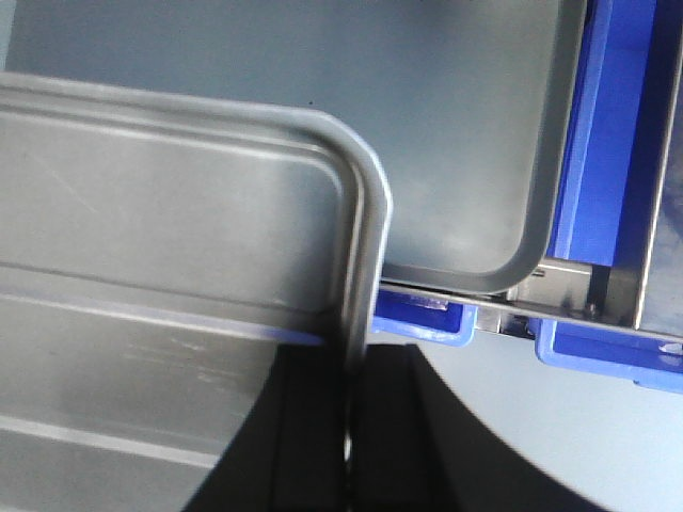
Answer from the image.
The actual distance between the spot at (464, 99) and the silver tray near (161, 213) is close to 8.9 inches.
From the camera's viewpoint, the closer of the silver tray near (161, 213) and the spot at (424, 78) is the silver tray near (161, 213).
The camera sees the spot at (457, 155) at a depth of 12.2 inches.
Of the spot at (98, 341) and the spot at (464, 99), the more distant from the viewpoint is the spot at (464, 99).
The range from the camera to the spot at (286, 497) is 2.7 inches.
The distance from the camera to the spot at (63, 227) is 5.4 inches.
